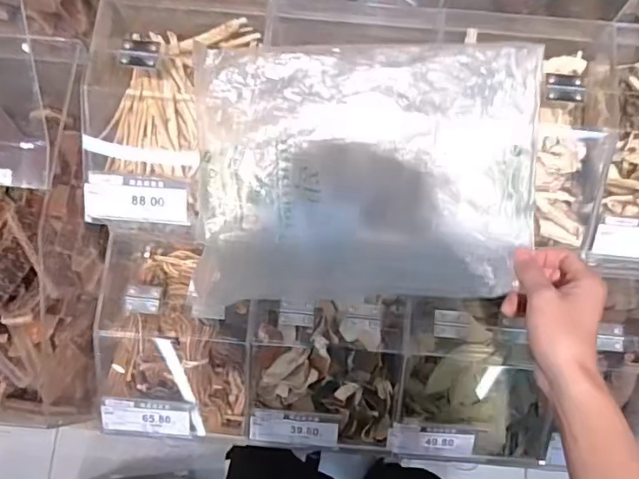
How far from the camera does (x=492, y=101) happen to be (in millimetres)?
487

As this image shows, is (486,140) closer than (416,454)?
Yes

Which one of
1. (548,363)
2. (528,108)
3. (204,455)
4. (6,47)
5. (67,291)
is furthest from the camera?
(204,455)

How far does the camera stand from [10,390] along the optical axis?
0.649 meters

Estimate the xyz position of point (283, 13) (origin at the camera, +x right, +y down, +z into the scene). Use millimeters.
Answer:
(-37, -232, 553)

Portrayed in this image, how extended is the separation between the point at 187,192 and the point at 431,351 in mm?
315

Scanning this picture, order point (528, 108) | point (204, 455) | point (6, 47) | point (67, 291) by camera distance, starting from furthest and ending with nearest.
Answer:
point (204, 455) → point (67, 291) → point (6, 47) → point (528, 108)

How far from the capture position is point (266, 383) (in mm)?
613

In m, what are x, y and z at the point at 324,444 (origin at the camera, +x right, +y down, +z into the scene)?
(0.006, 0.231, 0.584)

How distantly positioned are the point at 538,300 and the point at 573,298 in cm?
3.2

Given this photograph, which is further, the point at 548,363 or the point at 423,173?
the point at 423,173

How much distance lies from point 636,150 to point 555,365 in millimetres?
256

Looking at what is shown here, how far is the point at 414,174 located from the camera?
50.3 centimetres

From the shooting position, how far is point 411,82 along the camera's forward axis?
1.599 ft

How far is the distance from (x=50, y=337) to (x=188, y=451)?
82.2cm

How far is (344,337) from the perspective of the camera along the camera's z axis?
0.610 meters

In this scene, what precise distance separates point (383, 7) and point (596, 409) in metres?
0.413

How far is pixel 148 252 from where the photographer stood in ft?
2.245

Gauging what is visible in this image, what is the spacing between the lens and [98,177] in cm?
51.3

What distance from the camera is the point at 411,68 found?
48.8 centimetres

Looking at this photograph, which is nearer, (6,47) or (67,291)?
(6,47)

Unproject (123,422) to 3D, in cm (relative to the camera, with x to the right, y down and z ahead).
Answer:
(-21.9, 20.5, 58.5)

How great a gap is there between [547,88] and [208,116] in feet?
1.053
